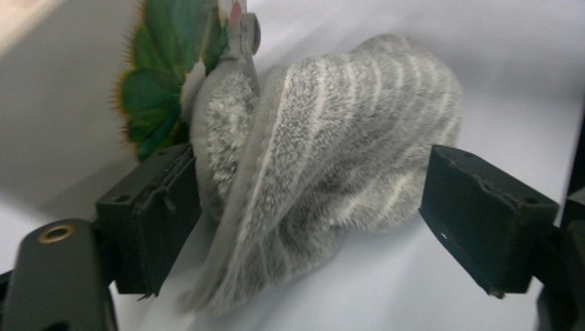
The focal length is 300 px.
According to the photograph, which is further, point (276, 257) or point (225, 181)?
point (276, 257)

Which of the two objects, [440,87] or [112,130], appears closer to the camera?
[112,130]

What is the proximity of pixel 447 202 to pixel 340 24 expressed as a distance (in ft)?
0.766

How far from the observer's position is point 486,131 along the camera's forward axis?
22.2 centimetres

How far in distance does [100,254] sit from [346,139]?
0.310 feet

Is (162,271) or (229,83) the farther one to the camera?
(229,83)

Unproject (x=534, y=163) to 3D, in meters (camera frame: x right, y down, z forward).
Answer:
(0.172, -0.002, 0.210)

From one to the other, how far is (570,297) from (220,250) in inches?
3.91

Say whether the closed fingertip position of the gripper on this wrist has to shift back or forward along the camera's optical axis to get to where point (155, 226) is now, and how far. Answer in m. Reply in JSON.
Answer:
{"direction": "back", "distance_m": 0.036}

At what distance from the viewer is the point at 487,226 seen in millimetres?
76

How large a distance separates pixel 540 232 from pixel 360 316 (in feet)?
0.354

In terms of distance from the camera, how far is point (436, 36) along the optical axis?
27.8 centimetres

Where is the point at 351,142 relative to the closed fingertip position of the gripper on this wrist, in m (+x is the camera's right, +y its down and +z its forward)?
(0.016, -0.012, 0.020)

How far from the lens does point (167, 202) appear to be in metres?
0.080

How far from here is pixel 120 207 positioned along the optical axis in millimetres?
68

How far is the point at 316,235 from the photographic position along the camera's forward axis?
159 mm

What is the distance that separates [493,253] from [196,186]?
8.7 cm

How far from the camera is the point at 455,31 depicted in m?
0.283

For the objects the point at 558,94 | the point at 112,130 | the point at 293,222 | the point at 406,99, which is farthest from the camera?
the point at 558,94

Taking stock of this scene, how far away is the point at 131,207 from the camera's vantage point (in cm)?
6.9

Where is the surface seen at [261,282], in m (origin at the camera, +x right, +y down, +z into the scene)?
(-0.015, 0.058, 0.148)

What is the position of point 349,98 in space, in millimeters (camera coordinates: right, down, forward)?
(22, -26, 116)

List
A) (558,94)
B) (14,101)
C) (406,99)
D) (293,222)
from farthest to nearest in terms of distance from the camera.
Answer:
(558,94) → (293,222) → (406,99) → (14,101)

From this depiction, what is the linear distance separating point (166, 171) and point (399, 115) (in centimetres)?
9.9

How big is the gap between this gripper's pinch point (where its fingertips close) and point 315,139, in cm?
1.2

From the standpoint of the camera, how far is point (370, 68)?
0.404ft

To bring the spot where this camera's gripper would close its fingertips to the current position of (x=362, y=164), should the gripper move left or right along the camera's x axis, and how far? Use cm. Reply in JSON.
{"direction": "right", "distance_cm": 2.5}
